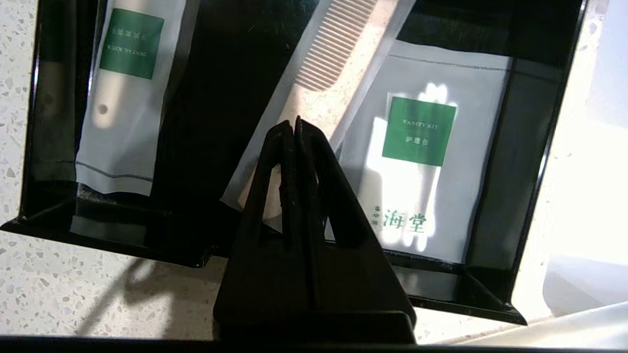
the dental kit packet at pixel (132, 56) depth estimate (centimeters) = 17.1
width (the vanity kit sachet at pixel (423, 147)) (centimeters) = 6.3
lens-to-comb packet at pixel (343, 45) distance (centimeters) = 17.2
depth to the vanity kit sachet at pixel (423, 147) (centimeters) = 17.2
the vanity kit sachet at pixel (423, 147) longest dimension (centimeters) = 9.7
